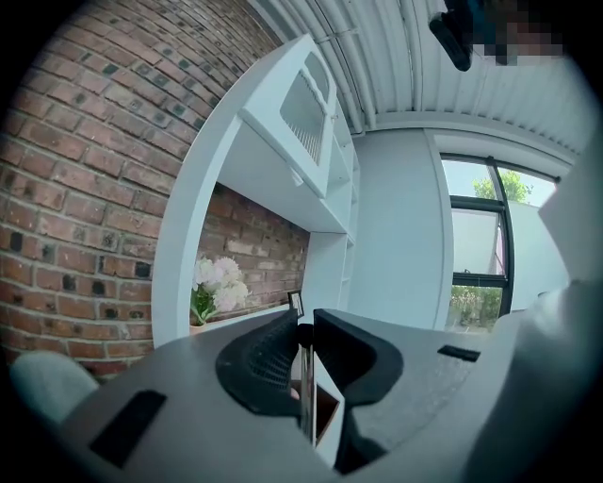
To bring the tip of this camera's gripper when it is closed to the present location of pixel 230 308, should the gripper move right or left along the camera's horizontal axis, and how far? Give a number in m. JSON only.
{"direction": "left", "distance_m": 0.143}

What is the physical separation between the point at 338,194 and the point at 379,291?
74.9 centimetres

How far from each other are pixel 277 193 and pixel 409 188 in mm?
1311

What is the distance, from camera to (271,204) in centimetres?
50.8

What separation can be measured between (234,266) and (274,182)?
23.2cm

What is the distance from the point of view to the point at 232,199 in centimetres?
48.5

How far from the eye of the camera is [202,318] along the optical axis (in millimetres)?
260

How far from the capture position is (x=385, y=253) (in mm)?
1005

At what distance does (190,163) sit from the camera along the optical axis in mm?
208

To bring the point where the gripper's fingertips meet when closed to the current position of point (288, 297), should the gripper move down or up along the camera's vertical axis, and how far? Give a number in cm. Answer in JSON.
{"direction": "down", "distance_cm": 24.6}

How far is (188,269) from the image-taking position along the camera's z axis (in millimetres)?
129

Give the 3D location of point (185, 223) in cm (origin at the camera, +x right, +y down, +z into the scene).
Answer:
(-13.9, -2.1, 14.0)

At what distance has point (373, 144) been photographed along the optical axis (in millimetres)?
1327

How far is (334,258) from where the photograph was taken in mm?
768

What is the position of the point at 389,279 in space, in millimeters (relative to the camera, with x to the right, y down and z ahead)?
(653, 291, 956)

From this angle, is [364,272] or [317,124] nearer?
[317,124]

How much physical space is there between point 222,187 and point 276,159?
30.0 cm

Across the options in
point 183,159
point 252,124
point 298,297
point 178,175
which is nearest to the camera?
point 252,124

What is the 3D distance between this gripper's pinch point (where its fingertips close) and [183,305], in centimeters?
14.0

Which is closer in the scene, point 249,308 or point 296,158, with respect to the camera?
point 296,158

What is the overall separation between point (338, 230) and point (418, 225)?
0.84 metres

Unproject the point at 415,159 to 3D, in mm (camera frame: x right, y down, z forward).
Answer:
(1153, -833, 1120)

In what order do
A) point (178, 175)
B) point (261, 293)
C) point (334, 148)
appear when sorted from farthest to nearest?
point (261, 293) → point (334, 148) → point (178, 175)

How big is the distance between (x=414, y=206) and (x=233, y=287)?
1.43 metres

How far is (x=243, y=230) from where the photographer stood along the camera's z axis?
0.55 metres

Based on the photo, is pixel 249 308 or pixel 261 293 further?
pixel 261 293

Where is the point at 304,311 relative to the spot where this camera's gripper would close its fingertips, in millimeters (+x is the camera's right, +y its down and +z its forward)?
(5, 364, 679)
